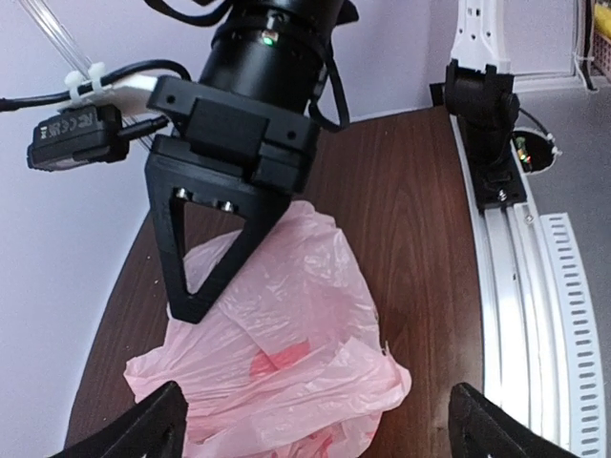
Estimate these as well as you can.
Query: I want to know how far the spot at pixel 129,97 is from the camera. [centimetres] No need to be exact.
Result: 12
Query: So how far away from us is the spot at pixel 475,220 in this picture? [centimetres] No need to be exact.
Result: 37
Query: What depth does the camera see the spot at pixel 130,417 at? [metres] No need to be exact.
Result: 0.07
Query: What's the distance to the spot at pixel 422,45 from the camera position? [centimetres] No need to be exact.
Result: 48
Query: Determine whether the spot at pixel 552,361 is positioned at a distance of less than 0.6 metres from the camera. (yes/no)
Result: yes
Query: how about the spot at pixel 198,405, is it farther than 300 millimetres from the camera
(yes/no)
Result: no
